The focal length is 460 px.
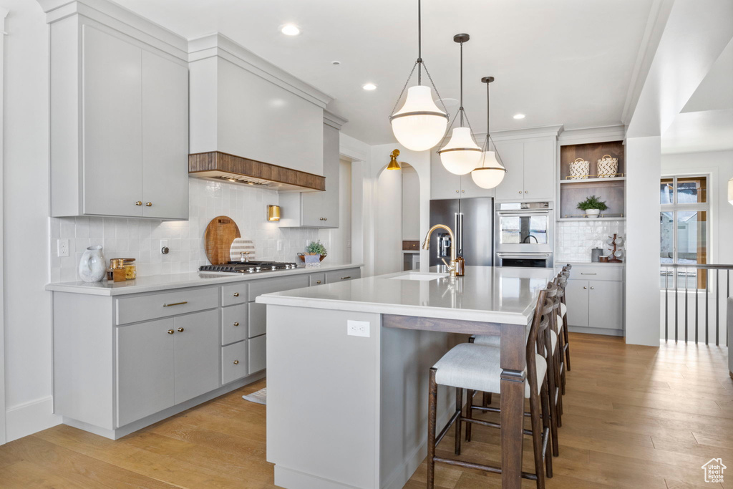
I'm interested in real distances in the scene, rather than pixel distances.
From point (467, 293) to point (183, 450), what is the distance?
1749mm

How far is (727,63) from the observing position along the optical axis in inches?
141

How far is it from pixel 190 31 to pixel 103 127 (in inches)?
37.4

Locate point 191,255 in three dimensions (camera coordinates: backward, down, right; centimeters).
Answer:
(-381, 10, -145)

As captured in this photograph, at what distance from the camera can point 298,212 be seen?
15.8ft

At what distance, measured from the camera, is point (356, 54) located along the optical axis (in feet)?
11.4

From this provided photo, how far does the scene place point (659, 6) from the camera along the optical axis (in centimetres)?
264

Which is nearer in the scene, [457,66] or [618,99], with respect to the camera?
[457,66]

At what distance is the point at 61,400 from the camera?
2793 millimetres

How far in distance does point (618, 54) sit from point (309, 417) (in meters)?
3.38

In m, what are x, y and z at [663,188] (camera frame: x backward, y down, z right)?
(-7.28, -0.88, 4.71)

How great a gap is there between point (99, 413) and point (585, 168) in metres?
5.66

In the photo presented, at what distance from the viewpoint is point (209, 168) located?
3350 millimetres

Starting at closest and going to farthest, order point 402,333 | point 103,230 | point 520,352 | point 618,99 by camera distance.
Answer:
point 520,352 → point 402,333 → point 103,230 → point 618,99

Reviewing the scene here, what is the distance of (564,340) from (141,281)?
3.30 metres

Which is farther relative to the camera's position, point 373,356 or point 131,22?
point 131,22

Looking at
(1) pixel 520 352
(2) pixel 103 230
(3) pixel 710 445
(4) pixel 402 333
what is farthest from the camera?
(2) pixel 103 230

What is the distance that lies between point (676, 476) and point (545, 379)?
2.50ft

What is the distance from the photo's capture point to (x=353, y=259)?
6.43 m

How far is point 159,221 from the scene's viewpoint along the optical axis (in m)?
3.54

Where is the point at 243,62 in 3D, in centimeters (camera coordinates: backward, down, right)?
(-354, -140, -95)

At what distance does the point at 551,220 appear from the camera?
5.65m
